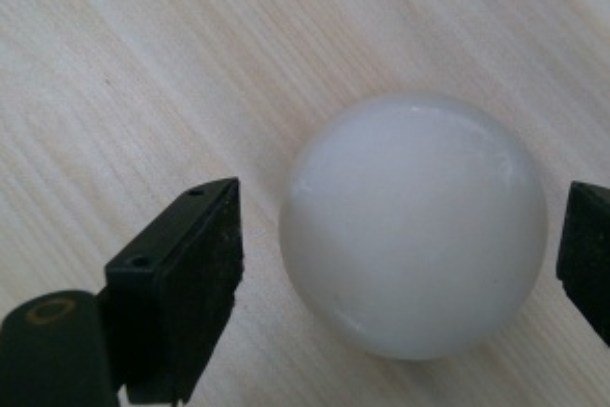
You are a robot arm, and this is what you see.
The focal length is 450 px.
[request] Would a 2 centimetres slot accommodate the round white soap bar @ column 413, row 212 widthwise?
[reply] no
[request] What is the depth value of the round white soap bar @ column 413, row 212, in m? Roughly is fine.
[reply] 0.10 metres
